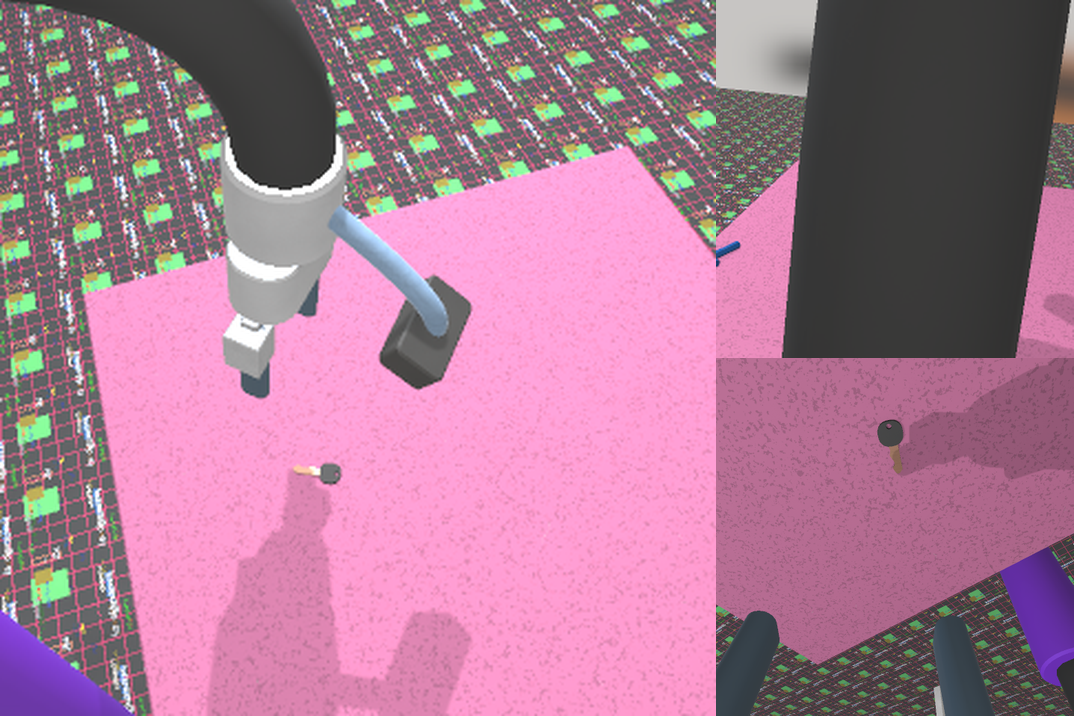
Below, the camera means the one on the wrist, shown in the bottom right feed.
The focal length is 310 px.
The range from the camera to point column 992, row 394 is 22.0 cm.
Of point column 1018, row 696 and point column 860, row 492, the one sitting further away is point column 1018, row 696.
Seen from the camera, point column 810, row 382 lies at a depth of 21.3 cm.
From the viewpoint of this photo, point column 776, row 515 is 27.8 cm away.
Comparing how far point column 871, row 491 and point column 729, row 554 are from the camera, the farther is point column 729, row 554.
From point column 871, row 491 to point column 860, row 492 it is 1.0 cm.
